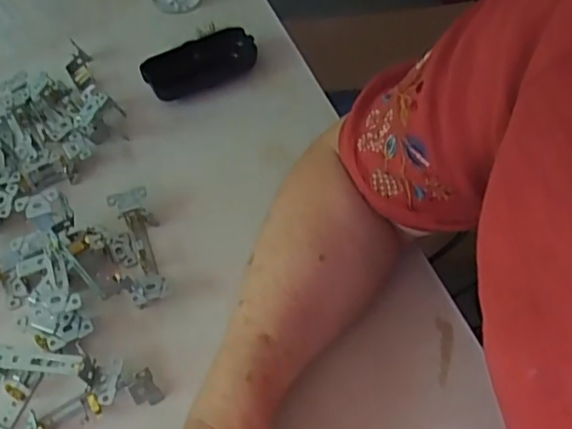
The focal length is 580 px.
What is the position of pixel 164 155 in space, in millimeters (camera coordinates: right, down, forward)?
(-113, -55, 530)

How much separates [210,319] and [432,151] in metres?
0.198

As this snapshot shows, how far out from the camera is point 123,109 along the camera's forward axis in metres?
0.553

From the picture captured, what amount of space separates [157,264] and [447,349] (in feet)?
0.730

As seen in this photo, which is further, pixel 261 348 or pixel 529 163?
pixel 261 348

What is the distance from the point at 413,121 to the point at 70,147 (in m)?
0.302

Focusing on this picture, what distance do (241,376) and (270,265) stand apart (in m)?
0.077

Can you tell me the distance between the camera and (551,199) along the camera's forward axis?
25.3cm

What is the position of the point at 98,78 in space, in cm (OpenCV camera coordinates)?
(-19.3, -14.0, 58.4)

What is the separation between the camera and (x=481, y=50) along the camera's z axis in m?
0.292

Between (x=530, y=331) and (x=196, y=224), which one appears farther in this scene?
(x=196, y=224)

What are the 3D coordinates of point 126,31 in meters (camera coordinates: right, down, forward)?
(-0.177, -0.202, 0.634)

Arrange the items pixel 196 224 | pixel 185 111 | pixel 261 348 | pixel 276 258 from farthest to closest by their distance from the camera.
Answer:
1. pixel 185 111
2. pixel 196 224
3. pixel 276 258
4. pixel 261 348

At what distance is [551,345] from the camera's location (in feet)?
0.827

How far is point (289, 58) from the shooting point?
23.17 inches

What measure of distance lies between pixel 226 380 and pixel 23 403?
164 millimetres

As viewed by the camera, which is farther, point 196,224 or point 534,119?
point 196,224

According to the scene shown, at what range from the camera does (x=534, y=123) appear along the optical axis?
10.05 inches

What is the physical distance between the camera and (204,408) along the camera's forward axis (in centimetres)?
31.8

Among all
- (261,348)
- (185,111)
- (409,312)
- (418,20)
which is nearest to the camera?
(261,348)

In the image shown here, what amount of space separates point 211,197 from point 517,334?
0.984 feet

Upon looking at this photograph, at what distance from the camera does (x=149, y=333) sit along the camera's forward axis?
41.9 cm

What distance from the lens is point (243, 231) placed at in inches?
18.59
